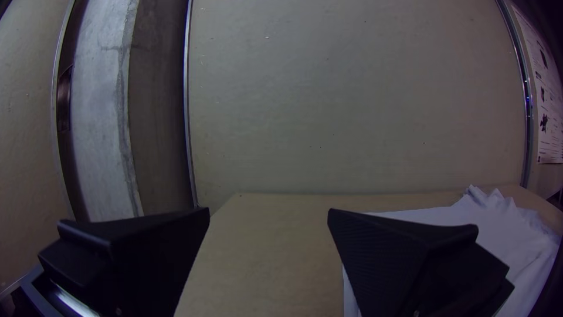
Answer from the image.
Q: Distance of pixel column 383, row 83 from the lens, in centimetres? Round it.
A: 47
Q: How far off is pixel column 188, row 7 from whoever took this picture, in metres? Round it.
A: 0.51
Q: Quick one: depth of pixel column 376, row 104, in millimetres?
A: 492
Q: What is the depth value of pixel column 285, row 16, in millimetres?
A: 481
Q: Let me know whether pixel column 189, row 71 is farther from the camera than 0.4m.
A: Yes.
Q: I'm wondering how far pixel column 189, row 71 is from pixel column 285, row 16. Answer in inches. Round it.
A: 14
